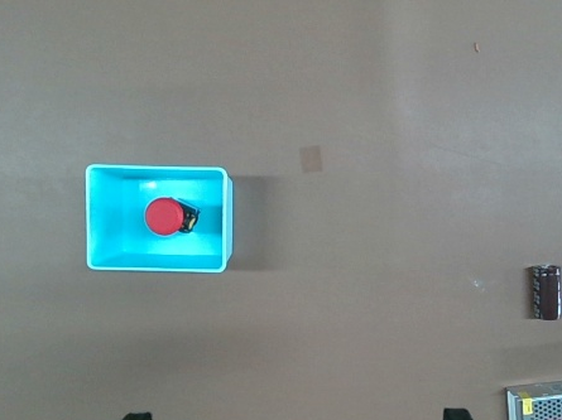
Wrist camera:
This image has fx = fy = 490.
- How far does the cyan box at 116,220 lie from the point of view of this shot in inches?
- 22.7 inches
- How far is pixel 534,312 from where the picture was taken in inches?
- 21.7 inches
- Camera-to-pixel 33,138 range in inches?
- 23.6 inches
